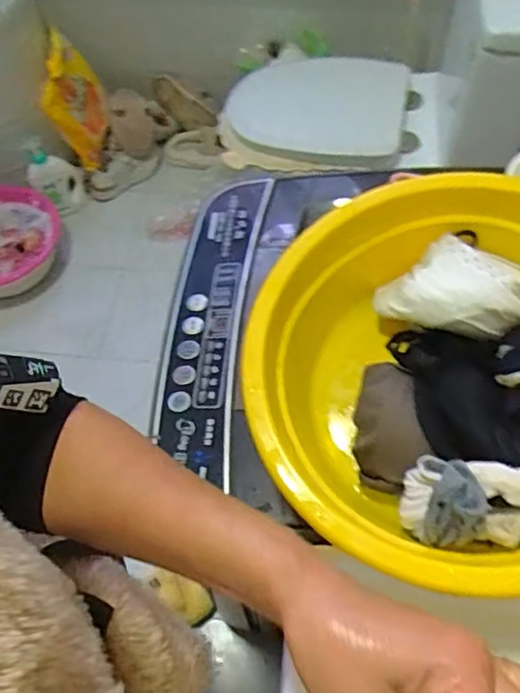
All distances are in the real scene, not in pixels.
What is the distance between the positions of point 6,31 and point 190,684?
1.485 meters

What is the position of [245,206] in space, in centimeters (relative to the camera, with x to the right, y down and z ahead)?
(-1.8, -18.0, 80.9)

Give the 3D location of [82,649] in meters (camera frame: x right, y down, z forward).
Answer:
(-0.087, 0.149, 0.303)

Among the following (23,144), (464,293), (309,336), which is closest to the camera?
(464,293)

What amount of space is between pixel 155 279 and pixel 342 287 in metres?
1.219

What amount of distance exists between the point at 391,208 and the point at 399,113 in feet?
3.566

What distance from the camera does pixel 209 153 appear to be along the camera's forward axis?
190.7 centimetres

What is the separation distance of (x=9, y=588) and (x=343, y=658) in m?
0.148

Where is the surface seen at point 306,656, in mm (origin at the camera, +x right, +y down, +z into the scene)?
(21, 141, 281)

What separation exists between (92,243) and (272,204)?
3.975 ft

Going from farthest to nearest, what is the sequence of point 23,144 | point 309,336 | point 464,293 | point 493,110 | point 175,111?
point 175,111
point 23,144
point 493,110
point 309,336
point 464,293

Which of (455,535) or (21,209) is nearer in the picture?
(455,535)

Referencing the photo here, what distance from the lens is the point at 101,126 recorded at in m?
1.811

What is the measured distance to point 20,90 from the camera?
155.2 cm

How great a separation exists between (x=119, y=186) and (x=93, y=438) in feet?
5.474

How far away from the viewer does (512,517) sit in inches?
17.91

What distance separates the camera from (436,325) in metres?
0.576

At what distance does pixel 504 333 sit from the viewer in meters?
0.552

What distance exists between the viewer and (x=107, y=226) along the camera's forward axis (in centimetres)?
189.3

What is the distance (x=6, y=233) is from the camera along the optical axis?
5.796 feet

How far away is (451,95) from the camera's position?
1.416m

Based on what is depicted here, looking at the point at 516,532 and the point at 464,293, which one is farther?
the point at 464,293

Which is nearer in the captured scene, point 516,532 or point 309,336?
point 516,532
